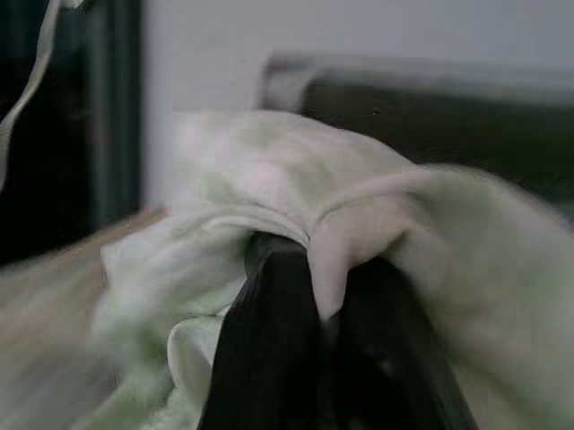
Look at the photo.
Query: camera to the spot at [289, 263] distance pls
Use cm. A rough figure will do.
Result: 7 cm.
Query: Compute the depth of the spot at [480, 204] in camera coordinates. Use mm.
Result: 81 mm.
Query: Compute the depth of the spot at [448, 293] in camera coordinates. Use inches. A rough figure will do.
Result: 3 in.
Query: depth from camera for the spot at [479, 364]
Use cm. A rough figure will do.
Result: 8 cm.
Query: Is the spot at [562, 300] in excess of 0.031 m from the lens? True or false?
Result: True.
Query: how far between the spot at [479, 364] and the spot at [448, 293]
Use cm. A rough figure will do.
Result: 2 cm.
